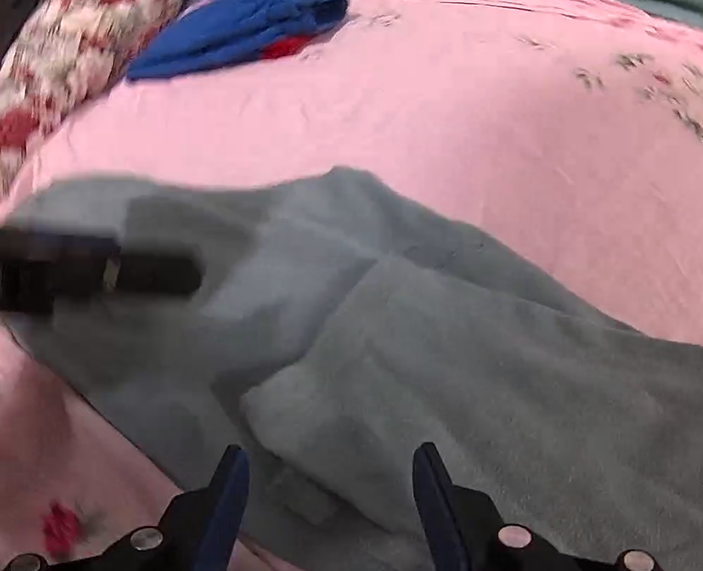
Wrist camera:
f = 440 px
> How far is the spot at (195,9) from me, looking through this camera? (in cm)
approx. 48.1 cm
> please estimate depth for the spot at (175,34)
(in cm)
approx. 43.4 cm
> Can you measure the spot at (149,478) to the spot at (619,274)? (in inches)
approx. 9.7 in
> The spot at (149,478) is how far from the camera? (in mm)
approx. 154 mm
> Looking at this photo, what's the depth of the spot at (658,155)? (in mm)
approx. 255 mm
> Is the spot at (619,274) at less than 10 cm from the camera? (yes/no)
no
